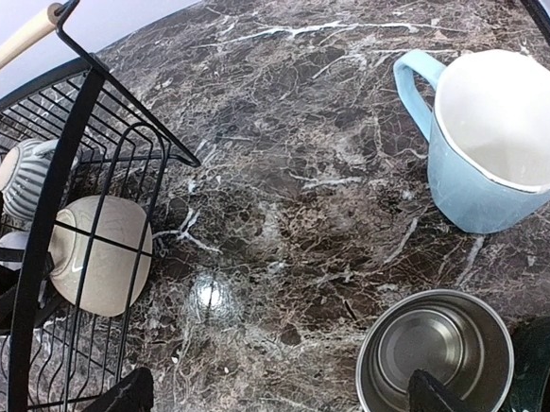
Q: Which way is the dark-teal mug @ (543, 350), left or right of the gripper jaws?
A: right
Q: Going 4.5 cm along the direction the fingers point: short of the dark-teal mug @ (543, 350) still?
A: no
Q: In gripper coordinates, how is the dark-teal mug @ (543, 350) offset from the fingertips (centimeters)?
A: 13.9 cm right, 2.4 cm down and 2.2 cm forward
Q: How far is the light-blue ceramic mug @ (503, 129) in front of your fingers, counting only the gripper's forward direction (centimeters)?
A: 11.6 cm
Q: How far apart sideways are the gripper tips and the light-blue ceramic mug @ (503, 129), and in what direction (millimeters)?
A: 142 mm right
